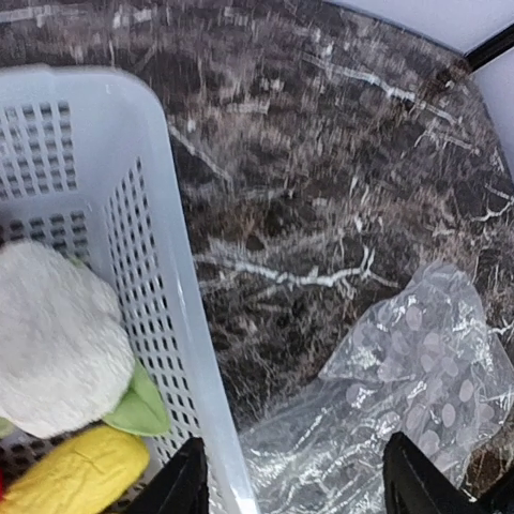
| approach-axis distance from fingertips to the white cauliflower | 5.5 centimeters. |
| sideways offset of the white cauliflower from fingertips | Left by 12.2 centimeters. |
